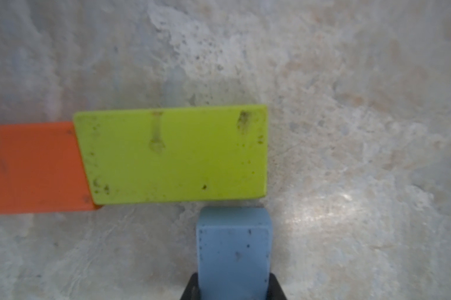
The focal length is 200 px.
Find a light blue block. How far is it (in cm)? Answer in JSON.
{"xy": [234, 231], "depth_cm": 7.3}
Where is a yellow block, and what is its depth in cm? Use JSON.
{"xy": [191, 153], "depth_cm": 6.5}
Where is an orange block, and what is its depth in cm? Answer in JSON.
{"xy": [18, 164], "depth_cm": 6.6}
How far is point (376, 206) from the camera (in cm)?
8.7
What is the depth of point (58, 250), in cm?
9.3
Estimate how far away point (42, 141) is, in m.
0.064
